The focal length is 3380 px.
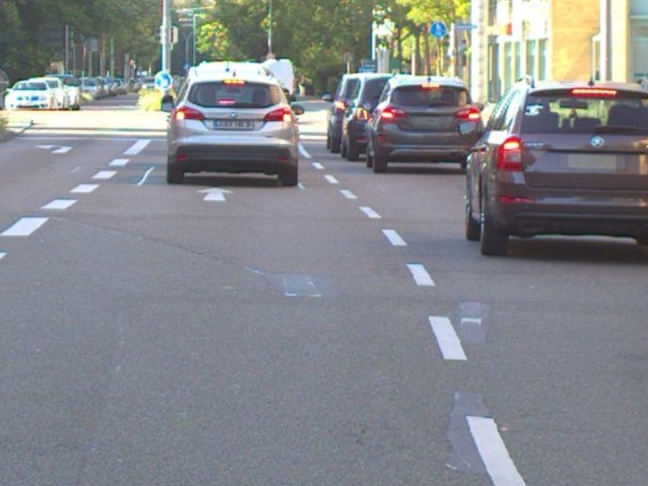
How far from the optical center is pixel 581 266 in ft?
86.7

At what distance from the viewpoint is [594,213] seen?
26542mm

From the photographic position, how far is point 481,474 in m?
13.3

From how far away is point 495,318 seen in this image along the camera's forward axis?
2066cm

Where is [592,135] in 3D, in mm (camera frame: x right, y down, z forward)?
(2109, -837, 26597)

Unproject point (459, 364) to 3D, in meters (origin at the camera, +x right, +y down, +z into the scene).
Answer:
(0.71, 0.63, 17.89)

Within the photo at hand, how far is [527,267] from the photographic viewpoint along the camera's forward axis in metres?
26.0

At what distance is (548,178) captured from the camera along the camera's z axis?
26.6 meters

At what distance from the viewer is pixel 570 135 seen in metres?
26.7

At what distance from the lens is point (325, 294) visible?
22.3m

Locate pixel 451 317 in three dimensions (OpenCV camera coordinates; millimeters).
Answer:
(775, 455, 20640)

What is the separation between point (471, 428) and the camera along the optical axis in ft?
48.8
